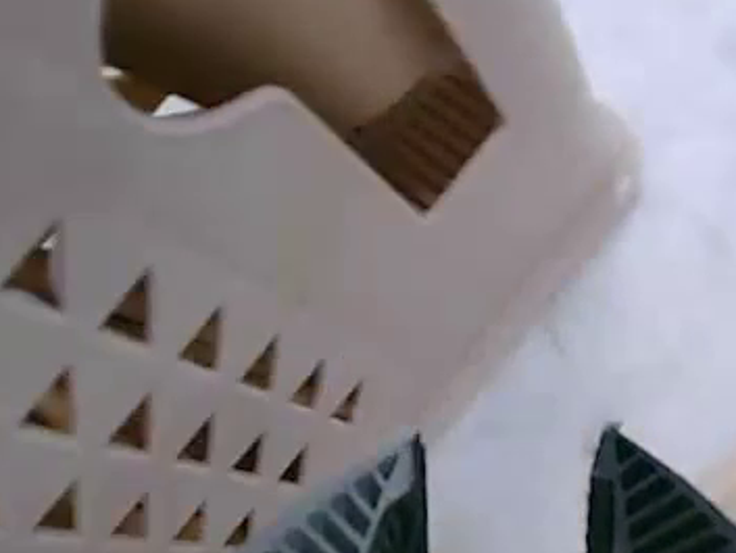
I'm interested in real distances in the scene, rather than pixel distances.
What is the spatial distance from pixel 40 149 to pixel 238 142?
2.7 cm

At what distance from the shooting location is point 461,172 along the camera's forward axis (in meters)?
0.167

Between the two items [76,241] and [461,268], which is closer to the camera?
[76,241]

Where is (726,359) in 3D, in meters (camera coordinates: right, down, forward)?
(0.075, 0.017, 0.190)

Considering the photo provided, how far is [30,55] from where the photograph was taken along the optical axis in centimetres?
10.3

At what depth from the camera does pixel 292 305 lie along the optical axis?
0.511ft

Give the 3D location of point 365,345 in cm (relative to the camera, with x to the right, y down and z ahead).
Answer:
(0.0, 1.3, 17.9)

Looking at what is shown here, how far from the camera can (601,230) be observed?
21.1 cm

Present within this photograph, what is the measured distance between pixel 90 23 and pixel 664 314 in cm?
13.7

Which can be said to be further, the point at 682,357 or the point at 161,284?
the point at 682,357

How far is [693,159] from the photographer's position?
0.208 metres

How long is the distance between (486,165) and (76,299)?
78mm

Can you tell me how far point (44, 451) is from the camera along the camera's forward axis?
13.7cm

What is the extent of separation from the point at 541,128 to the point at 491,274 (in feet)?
0.115

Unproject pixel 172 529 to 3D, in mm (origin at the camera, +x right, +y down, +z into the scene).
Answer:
(-34, 44, 169)

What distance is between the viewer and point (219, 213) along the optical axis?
0.437 ft

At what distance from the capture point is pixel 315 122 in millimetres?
134

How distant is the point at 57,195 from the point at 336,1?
4.5 centimetres

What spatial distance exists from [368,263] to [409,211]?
12 mm

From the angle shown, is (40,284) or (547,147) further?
(547,147)

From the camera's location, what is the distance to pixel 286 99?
0.128 m
